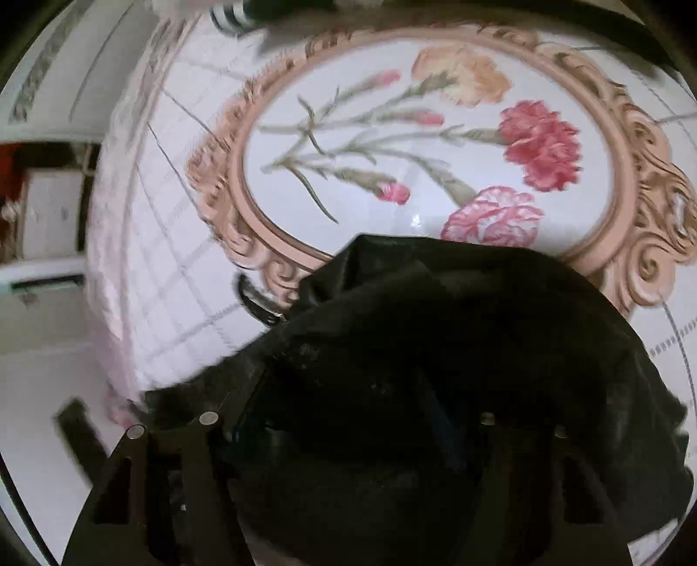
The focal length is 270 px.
Question: From the camera's point of view, which is nearer: the spot at pixel (398, 182) or the spot at pixel (285, 207)? Format: JSON
Answer: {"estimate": "spot at pixel (398, 182)"}

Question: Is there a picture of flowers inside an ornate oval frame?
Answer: Yes

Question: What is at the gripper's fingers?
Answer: Black, shiny, leather-like material

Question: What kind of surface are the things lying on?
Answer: A white patterned surface with a floral design

Question: So how far away from us is the floral medallion near (436, 144) in this picture? Measure in millimetres. Format: JSON
Answer: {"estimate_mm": 118}

Question: Estimate how far from the lens the dark strap near (257, 305) is. Measure in millimetres. Format: JSON
Answer: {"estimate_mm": 185}

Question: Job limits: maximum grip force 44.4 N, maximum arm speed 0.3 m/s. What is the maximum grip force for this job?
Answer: 44.4 N

Question: How far off is the spot at pixel (478, 152) from whoever took this picture? Measure in millimetres. Format: JSON
Answer: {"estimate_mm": 109}

